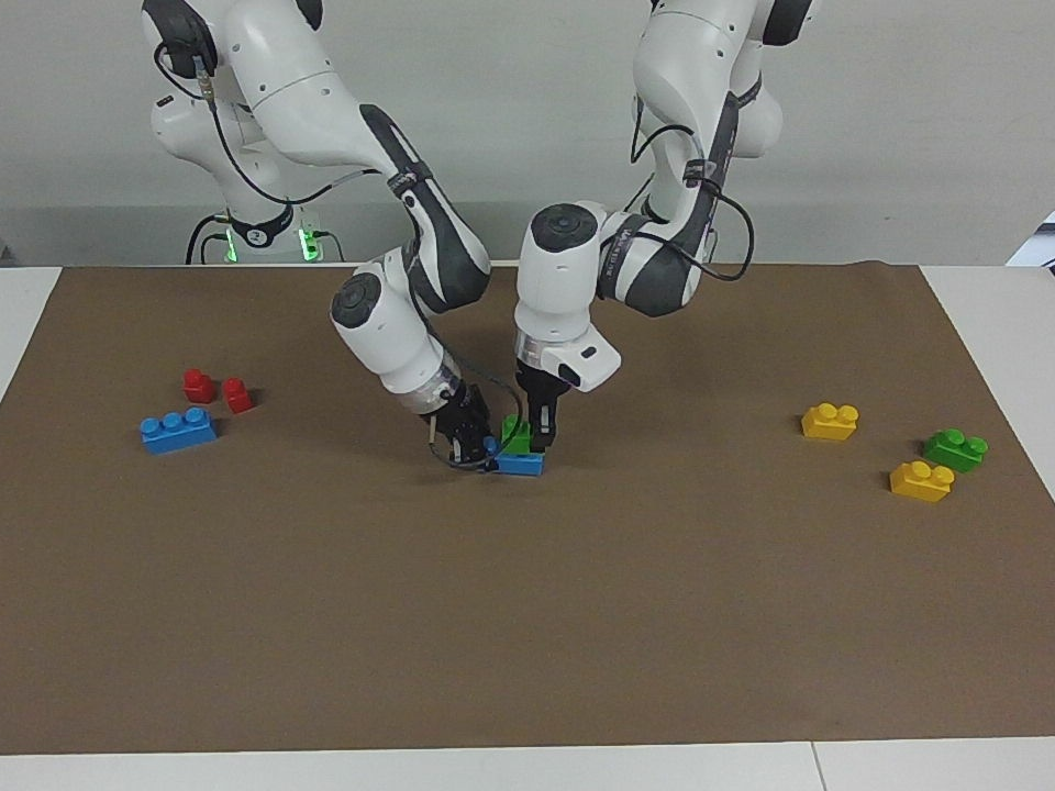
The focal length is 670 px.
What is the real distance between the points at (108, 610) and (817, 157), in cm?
194.2
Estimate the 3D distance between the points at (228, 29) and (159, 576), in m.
0.679
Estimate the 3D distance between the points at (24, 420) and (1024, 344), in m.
1.648
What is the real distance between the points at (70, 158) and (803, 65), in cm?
184.5
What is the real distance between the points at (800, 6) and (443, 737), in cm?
95.7
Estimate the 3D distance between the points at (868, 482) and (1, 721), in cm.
118.0
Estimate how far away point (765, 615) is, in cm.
87.5
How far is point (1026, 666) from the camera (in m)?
0.848
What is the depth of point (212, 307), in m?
1.172
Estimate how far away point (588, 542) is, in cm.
93.2
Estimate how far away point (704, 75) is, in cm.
73.2
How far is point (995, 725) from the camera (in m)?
0.808
